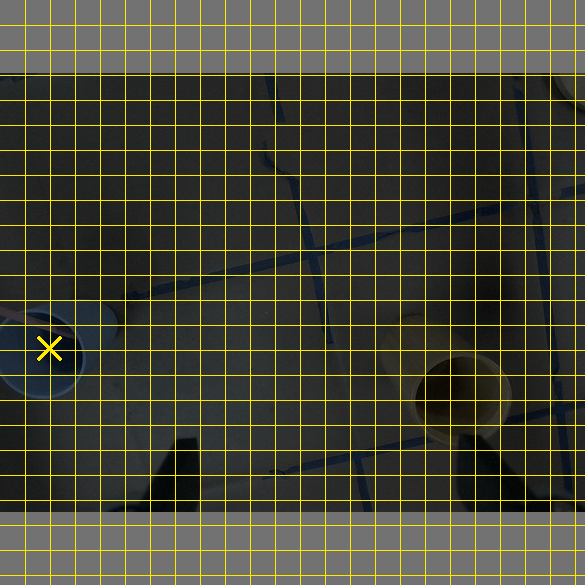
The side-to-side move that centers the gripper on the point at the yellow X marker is 0.249 m to the left.
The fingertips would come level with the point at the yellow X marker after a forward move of 0.248 m.
